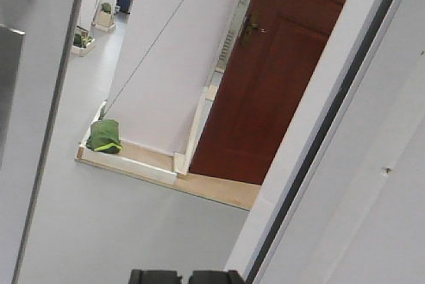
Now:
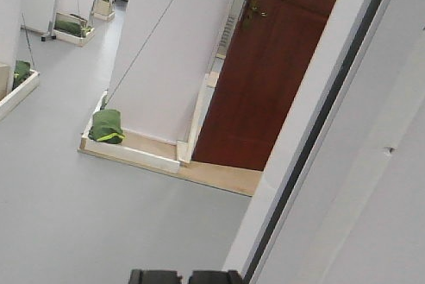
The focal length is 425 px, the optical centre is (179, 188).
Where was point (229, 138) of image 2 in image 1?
[226, 151]
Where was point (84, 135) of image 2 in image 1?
[82, 145]
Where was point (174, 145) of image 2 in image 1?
[171, 156]
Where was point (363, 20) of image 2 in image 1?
[363, 42]
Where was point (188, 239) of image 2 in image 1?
[183, 251]
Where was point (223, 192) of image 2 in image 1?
[219, 205]
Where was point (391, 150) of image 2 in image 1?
[388, 171]
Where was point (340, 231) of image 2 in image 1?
[338, 245]
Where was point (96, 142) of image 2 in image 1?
[93, 152]
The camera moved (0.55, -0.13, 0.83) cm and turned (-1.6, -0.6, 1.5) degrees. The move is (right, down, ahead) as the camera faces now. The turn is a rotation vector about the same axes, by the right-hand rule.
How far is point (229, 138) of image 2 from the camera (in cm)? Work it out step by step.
Same point in image 1: (226, 151)
Lens distortion: small
With the camera's turn undone = (226, 151) rotated by (1.6, 0.6, -1.5) degrees = (230, 138)
Disparity in x = 230 − 229 = 1 px, too small to triangulate
Estimated depth ≈ 293.7 cm
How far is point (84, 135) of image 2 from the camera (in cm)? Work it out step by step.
Same point in image 1: (82, 145)
Lens distortion: small
With the camera's turn undone = (82, 145) rotated by (1.6, 0.6, -1.5) degrees = (85, 136)
Disparity in x = 85 − 84 = 1 px, too small to triangulate
Estimated depth ≈ 262.8 cm
